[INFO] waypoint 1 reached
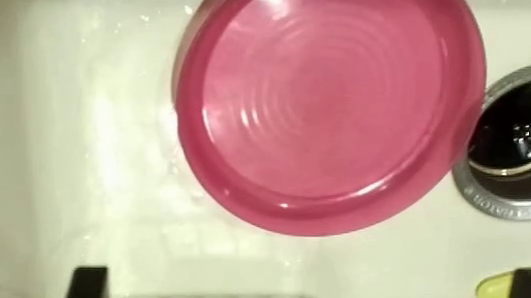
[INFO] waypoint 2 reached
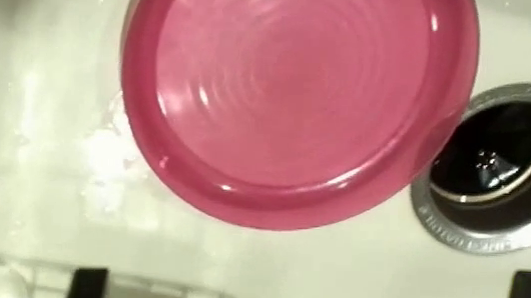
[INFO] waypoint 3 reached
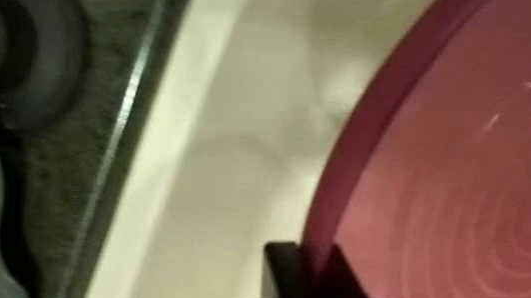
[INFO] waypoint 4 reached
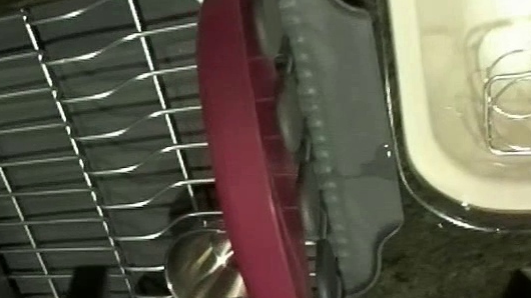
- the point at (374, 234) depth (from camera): 58.3 cm
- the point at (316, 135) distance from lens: 55.6 cm
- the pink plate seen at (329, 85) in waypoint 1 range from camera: 47.0 cm
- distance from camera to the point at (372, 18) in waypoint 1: 45.6 cm
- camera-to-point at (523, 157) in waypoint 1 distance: 52.5 cm
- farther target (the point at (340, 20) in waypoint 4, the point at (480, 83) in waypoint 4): the point at (480, 83) in waypoint 4
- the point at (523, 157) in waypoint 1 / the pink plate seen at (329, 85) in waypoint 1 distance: 15.1 cm
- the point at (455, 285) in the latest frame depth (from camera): 62.1 cm
